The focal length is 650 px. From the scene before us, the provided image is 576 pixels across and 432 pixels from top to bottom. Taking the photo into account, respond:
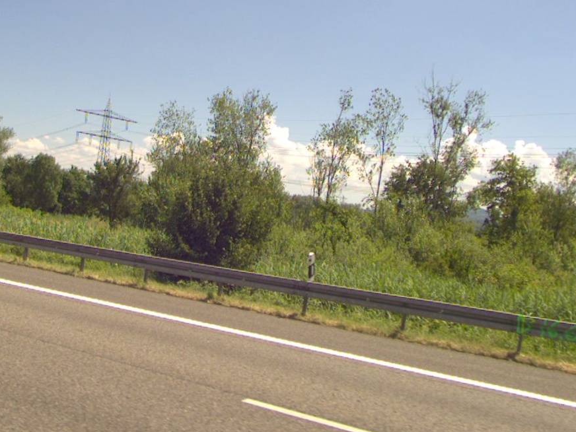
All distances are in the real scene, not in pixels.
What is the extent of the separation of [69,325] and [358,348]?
15.3ft

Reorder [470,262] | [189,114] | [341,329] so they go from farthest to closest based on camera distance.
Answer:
[189,114] → [470,262] → [341,329]

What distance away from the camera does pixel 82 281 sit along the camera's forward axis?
47.9 feet

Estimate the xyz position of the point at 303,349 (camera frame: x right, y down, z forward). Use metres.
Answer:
(0.19, 1.88, 9.70)

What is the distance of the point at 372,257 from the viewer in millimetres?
27106

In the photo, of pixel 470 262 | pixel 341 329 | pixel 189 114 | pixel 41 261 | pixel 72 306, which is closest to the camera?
pixel 72 306

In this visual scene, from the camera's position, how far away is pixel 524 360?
471 inches

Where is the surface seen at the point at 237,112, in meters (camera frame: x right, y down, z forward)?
(-3.84, -7.33, 48.17)

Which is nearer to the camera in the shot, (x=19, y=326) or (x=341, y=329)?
(x=19, y=326)

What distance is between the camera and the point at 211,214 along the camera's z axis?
17367mm

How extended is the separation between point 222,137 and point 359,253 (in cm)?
2057

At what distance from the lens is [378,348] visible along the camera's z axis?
1111 centimetres

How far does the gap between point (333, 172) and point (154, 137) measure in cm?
1277

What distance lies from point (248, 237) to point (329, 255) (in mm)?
9417

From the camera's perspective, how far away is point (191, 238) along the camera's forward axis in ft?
59.1

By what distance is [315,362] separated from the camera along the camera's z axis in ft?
28.6

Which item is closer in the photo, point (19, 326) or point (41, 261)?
point (19, 326)

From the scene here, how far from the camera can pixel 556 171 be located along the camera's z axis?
45742 millimetres

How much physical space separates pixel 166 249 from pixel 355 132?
3295 centimetres

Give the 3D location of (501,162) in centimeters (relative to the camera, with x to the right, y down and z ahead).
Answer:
(1377, -338, 4607)

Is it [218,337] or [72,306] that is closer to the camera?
[218,337]

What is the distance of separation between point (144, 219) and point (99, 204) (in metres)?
16.4

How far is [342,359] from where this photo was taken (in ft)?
30.4
